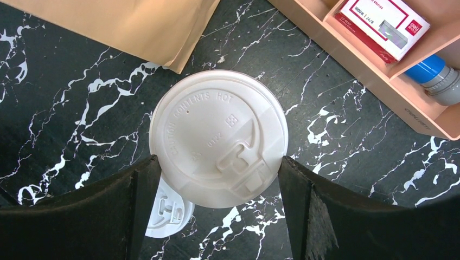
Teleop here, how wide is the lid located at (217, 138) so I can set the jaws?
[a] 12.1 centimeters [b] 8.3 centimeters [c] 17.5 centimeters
b

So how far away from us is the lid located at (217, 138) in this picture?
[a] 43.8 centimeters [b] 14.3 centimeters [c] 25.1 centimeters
b

